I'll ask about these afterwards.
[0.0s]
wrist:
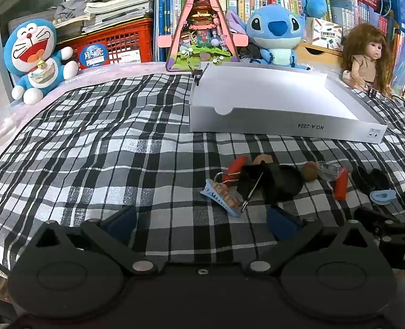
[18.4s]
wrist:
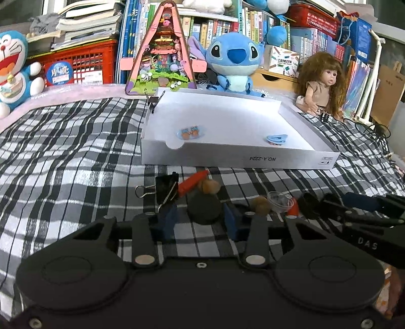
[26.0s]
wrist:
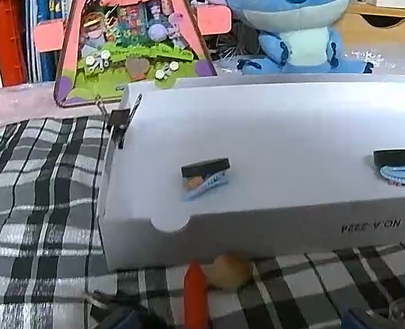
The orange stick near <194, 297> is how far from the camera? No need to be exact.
around 0.20m
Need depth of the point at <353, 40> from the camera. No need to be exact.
around 0.58m
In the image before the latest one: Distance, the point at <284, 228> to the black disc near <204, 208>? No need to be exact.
around 0.09m
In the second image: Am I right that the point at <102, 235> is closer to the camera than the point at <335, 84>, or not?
yes
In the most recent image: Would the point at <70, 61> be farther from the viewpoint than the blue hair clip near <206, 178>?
yes
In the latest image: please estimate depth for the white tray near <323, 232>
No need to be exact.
around 0.23m
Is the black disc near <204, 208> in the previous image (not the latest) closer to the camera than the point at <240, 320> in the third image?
yes
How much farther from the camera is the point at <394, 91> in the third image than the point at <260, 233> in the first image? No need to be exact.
0.29m
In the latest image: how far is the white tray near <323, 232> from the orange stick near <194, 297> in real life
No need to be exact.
around 0.08m
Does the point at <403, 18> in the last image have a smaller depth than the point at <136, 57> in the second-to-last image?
no
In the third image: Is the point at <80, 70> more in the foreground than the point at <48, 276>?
no
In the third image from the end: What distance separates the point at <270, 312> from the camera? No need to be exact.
around 0.04m
